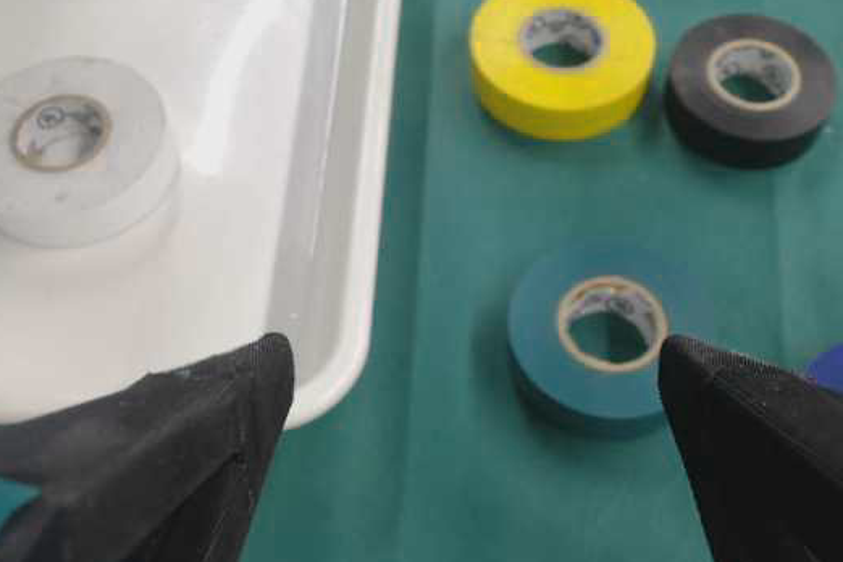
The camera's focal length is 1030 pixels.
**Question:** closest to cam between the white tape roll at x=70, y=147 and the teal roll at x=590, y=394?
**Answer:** the teal roll

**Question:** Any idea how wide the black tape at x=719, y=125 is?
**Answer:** 6.3 cm

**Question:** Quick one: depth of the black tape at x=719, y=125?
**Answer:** 39.3 cm

